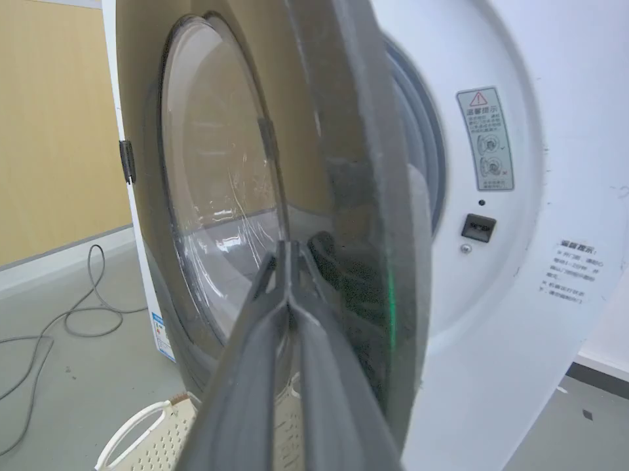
What depth does the camera see point (110, 301) at, in meters? A rough figure will do.

0.86 m.

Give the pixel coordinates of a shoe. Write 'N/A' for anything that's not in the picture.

N/A

Find the washer and give the pixel. Write 'N/A' for anything that's not in the picture.

(519, 130)

